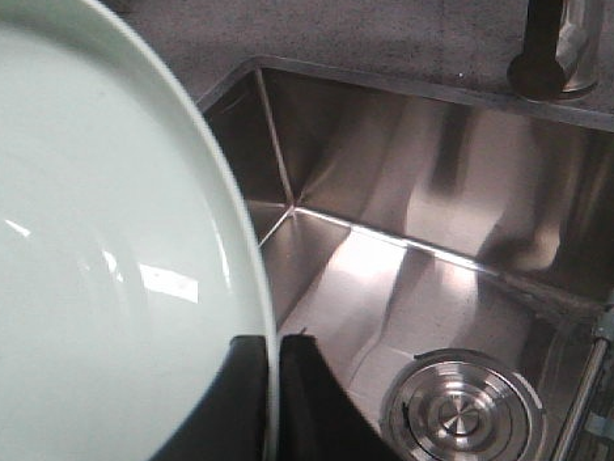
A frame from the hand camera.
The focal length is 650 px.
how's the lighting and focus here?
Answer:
it's a bit dim and soft, with some shiny reflections on the metal and the pale object.
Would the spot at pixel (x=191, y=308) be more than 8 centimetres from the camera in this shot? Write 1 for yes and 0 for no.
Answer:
1
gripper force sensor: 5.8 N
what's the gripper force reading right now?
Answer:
5.8 N
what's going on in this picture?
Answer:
a smooth, pale, rounded object that looks like a plate is held up close to the camera over a stainless steel sink.
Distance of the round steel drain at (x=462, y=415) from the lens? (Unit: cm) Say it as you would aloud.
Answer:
Fifty-eight centimetres
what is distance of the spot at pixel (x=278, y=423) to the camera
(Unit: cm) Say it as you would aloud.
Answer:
Eleven centimetres
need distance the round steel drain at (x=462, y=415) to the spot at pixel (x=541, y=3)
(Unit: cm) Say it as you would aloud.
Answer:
Thirty-four centimetres
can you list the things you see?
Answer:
a pale plate-like object, a steel sink with a round drain, a dark countertop, the base of a faucet, and dark gripper parts at the bottom.
